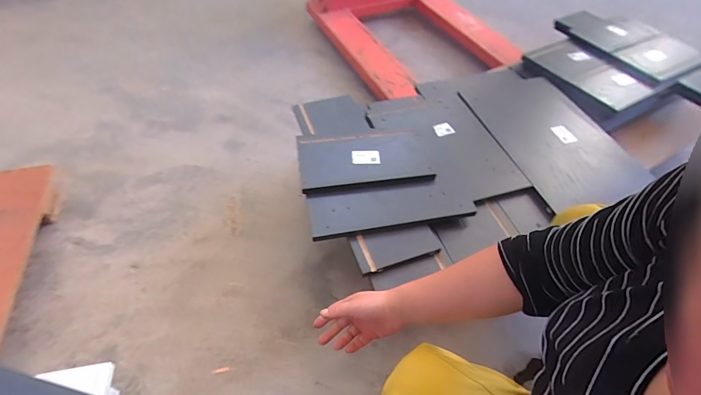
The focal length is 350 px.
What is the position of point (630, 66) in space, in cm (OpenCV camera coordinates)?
(84.2, -39.2, 105.4)

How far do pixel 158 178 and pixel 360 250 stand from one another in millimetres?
674

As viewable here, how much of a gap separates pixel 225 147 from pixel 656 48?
1.381 m

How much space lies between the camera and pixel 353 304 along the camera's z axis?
538 millimetres

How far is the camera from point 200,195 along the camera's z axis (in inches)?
39.84

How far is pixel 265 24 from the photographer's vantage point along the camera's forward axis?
1.339 meters

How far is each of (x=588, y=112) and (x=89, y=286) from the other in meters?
1.369

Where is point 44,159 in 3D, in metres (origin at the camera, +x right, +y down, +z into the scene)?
(-0.941, -0.115, 1.080)

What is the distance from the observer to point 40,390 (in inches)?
16.89

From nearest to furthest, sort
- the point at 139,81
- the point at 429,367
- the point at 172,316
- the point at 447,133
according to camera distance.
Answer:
1. the point at 429,367
2. the point at 172,316
3. the point at 447,133
4. the point at 139,81

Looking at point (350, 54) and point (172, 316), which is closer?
point (172, 316)

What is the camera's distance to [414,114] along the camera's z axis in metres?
0.962

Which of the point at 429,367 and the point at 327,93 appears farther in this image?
the point at 327,93

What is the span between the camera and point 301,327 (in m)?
0.814

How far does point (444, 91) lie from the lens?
3.342 feet

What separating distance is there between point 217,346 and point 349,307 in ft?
1.345

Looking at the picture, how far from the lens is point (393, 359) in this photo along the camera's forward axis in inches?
30.35

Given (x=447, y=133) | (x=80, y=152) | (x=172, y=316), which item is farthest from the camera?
(x=80, y=152)

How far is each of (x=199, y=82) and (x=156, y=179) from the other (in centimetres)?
45.8

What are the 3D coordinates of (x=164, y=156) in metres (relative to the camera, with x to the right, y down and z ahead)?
(-0.579, -0.127, 1.092)

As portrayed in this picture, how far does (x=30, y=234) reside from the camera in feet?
2.647

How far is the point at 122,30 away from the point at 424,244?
1.532 m
